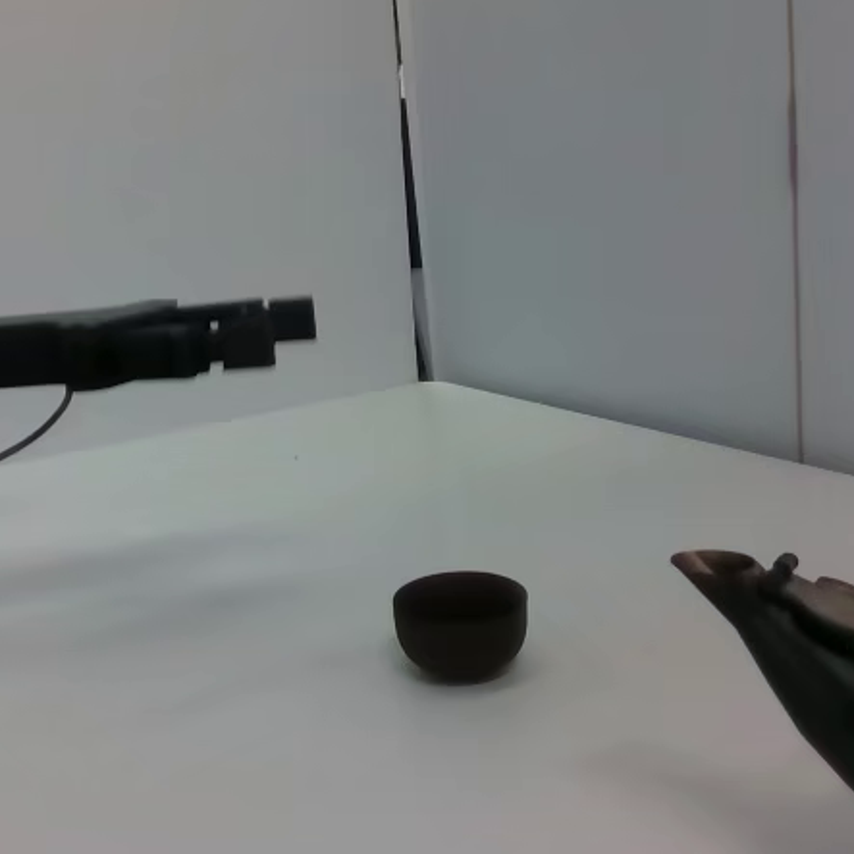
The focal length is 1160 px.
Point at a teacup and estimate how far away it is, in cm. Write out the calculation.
Location: (461, 625)
Opposite edges: (396, 627), (525, 627)
Size in the image = 525 - 396 = 129 px
Physical size ≈ 4.8 cm
Depth = focal length × physical size / size in the image = 1160 × 4.8 / 129 = 43.2 cm
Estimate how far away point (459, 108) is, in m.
0.874
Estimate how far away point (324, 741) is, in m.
0.411
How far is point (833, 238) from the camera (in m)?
0.624
